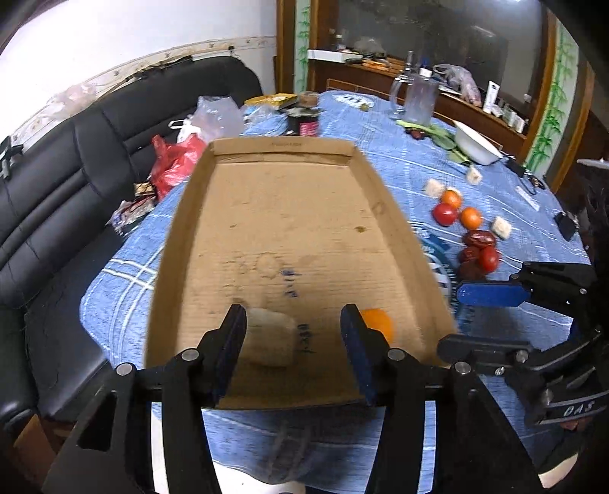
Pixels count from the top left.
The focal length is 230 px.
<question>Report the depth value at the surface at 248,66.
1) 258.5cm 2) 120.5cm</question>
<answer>2</answer>
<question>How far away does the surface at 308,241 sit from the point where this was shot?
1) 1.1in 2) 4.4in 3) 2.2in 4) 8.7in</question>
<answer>4</answer>
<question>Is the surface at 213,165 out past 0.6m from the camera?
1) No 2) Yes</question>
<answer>1</answer>
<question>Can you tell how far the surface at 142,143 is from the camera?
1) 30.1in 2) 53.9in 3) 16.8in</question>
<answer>1</answer>
